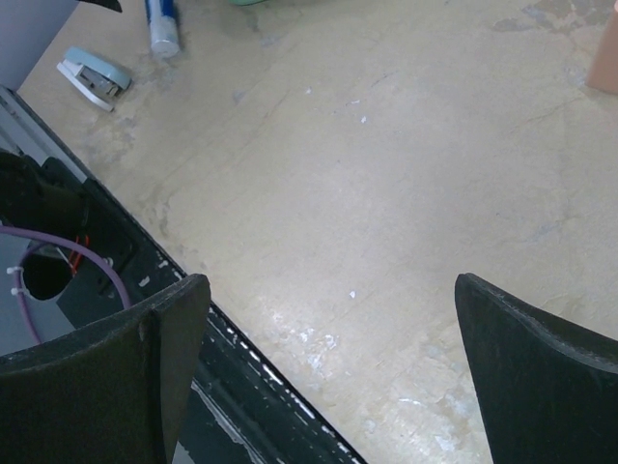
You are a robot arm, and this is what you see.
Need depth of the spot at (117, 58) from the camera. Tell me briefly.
I'd estimate 0.557 m.
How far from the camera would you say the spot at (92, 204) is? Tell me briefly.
0.507 m.
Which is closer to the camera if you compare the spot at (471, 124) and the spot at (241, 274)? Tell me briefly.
The spot at (471, 124) is closest.
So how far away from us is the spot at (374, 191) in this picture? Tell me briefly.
Around 0.381 m.
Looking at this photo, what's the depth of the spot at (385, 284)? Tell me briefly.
0.359 m from the camera.
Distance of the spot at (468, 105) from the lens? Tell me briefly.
Around 0.362 m.
